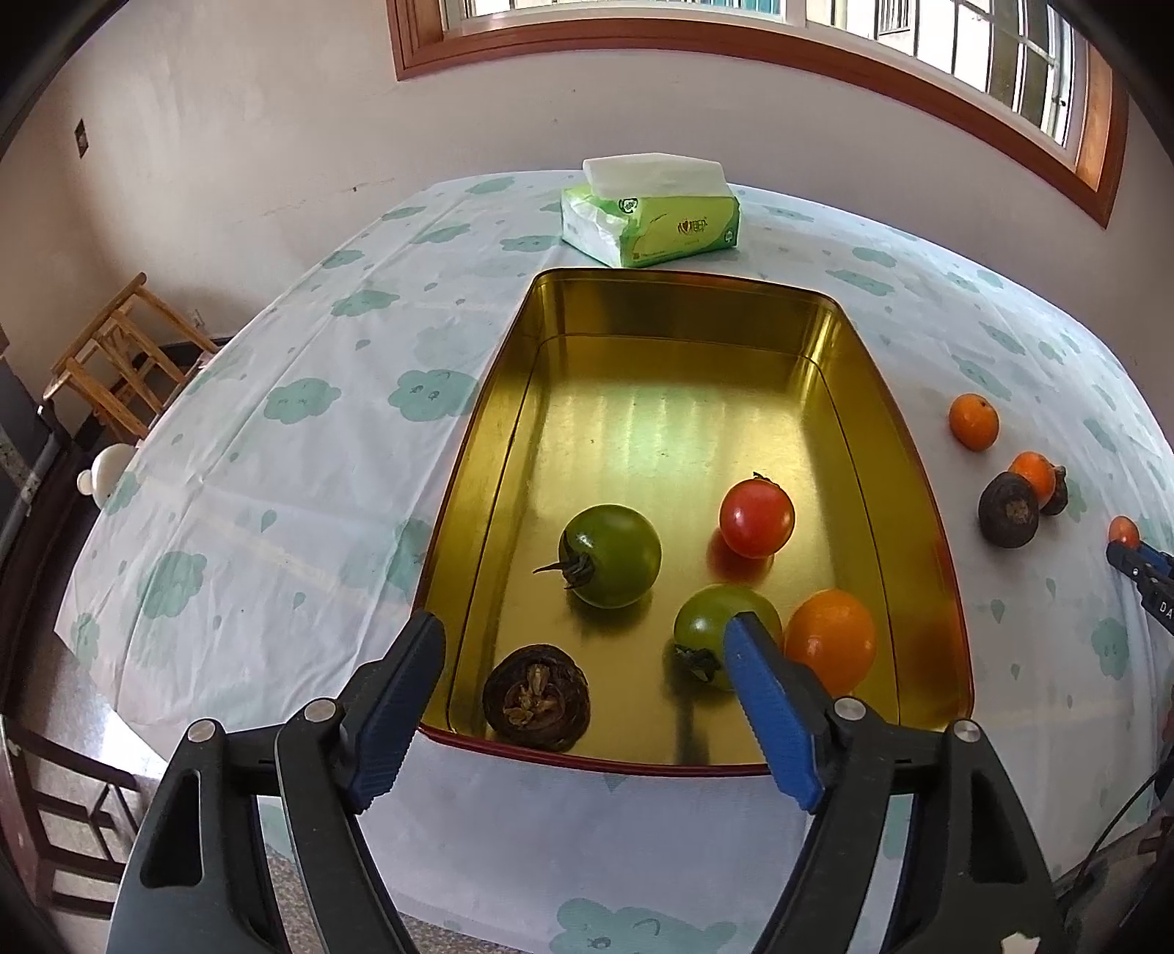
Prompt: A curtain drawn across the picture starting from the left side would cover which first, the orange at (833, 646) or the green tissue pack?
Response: The green tissue pack.

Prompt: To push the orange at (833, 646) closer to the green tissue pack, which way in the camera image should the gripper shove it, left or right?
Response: Left.

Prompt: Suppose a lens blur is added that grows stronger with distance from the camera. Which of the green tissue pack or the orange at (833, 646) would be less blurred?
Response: The orange.

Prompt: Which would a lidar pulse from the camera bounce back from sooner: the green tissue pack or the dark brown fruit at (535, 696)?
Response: The dark brown fruit.

